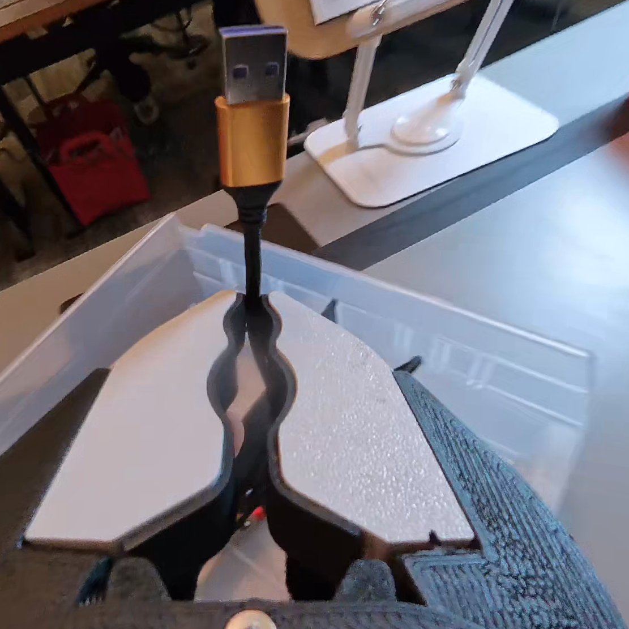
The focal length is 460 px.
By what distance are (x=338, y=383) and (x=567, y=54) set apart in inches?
26.06

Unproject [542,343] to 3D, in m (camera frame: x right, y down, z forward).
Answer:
(0.111, 0.015, 0.248)

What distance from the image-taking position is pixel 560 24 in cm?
211.0

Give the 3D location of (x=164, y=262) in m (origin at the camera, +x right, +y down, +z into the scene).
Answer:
(-0.119, -0.040, 0.338)

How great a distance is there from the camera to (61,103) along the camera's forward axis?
1691 millimetres

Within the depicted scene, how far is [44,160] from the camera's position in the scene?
57.83 inches

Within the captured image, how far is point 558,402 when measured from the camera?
262mm

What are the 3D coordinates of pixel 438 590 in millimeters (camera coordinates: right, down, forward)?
(15, 35, 60)

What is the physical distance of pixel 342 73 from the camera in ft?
6.983

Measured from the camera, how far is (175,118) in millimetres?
2106

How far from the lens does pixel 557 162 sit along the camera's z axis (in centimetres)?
47.8

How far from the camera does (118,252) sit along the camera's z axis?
47.4 centimetres

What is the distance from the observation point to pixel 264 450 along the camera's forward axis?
29.3 centimetres
